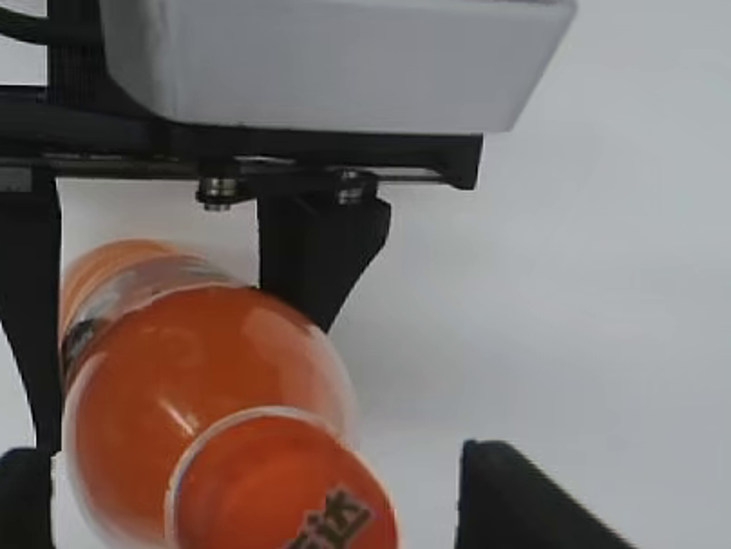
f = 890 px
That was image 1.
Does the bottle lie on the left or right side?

left

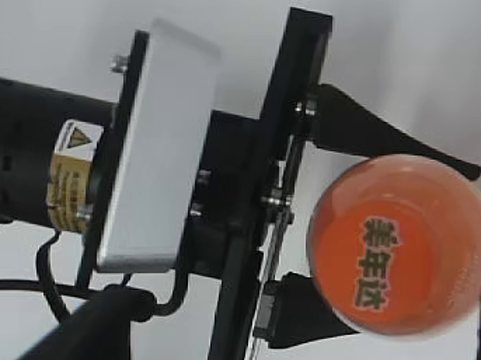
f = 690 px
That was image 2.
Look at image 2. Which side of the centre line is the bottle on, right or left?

right

